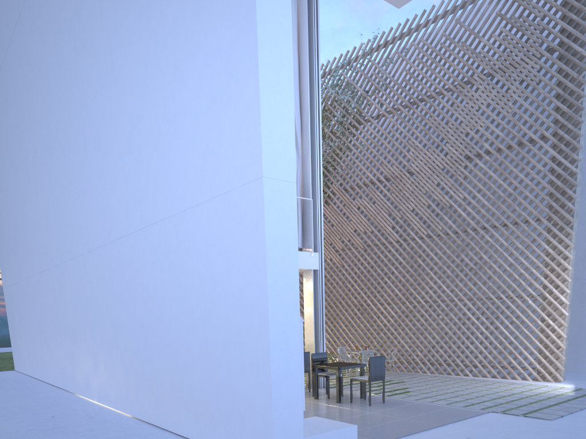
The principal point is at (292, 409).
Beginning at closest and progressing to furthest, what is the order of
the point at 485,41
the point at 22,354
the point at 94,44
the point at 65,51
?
1. the point at 94,44
2. the point at 65,51
3. the point at 485,41
4. the point at 22,354

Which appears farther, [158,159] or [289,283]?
[158,159]

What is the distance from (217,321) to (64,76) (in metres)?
3.10

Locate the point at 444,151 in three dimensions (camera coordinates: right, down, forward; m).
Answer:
(2.14, -3.64, 6.65)

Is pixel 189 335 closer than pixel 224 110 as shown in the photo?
No

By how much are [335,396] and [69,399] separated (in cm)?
276

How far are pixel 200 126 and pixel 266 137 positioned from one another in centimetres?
57

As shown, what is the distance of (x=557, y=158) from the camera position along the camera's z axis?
15.2ft

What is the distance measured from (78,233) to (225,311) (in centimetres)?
262

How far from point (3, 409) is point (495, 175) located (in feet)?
18.2

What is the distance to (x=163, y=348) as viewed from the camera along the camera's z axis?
3.19 metres

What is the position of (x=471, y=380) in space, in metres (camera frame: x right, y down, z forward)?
(1.99, -0.32, 5.27)

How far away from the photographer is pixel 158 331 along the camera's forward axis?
321cm

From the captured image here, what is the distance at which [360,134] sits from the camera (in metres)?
6.22

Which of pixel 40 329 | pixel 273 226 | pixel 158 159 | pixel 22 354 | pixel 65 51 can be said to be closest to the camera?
pixel 273 226

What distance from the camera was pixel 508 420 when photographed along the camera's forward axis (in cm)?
335

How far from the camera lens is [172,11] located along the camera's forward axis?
2484mm

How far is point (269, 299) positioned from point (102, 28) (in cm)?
262

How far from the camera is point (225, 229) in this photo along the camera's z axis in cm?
239

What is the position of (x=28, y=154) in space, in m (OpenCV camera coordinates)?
(-2.96, -2.86, 5.28)

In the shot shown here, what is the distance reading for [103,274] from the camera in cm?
391

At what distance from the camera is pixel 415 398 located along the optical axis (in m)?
4.25

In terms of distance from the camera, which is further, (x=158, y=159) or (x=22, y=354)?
(x=22, y=354)
